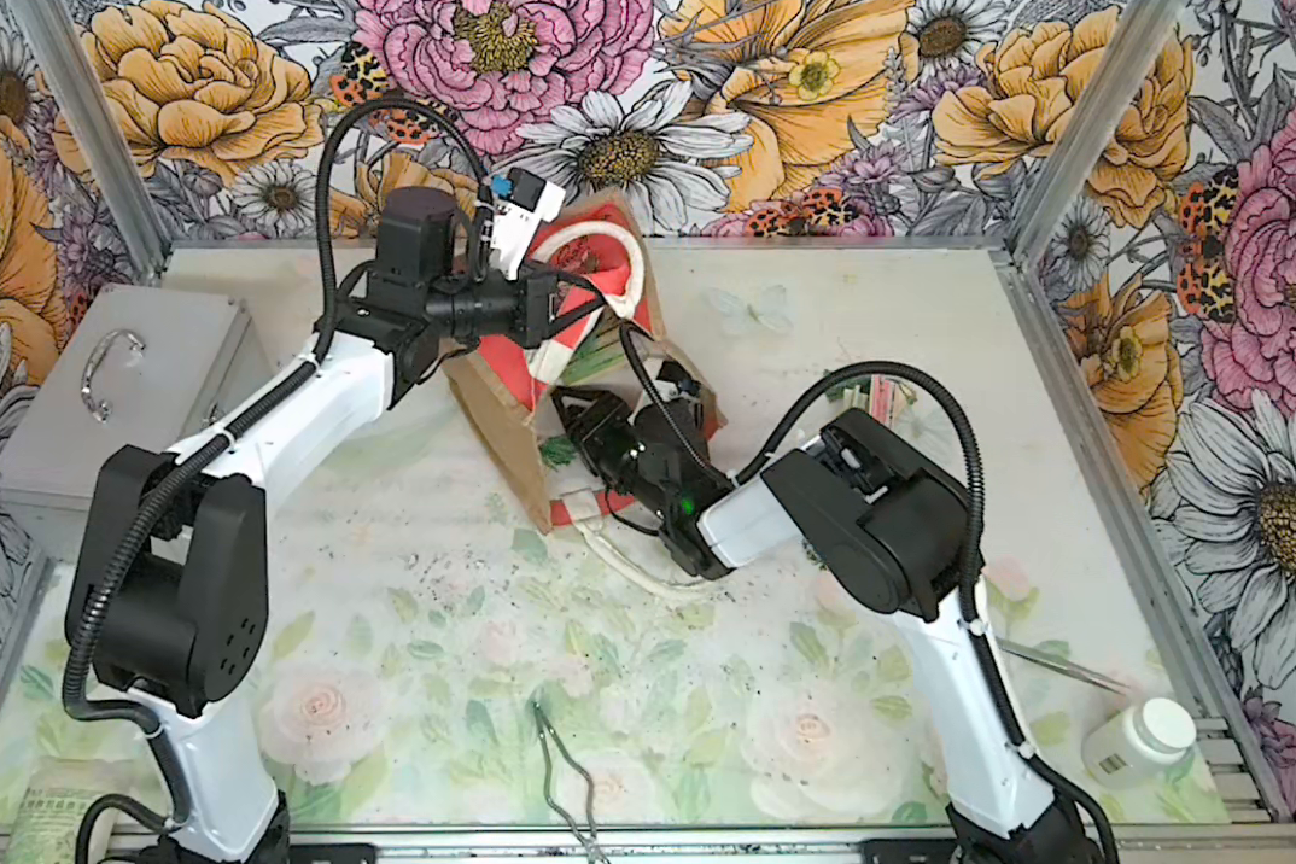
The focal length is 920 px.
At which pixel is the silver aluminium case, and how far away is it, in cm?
(187, 358), 91.4 cm
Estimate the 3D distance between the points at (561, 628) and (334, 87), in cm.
66.6
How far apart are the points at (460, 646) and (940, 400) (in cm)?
51.7
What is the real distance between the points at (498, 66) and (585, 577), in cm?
58.1
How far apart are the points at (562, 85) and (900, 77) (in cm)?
40.0
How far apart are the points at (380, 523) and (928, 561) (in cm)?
57.4
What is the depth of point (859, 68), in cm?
107.2
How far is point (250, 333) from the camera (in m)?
0.979
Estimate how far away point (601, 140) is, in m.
1.146
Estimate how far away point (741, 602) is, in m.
0.917
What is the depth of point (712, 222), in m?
1.263
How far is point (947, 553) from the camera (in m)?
0.606
